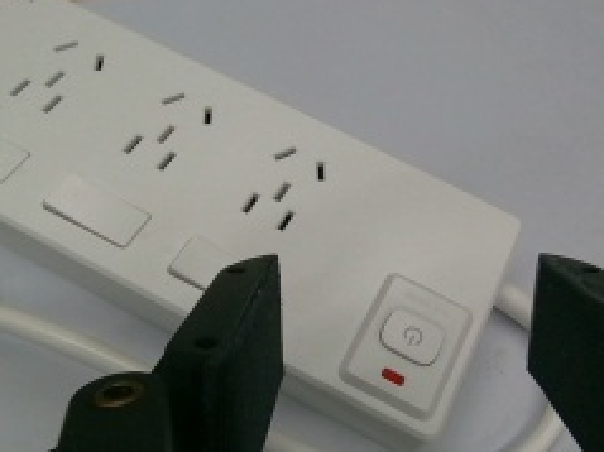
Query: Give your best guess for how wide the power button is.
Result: 0.7 inches
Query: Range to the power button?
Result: 6.3 inches
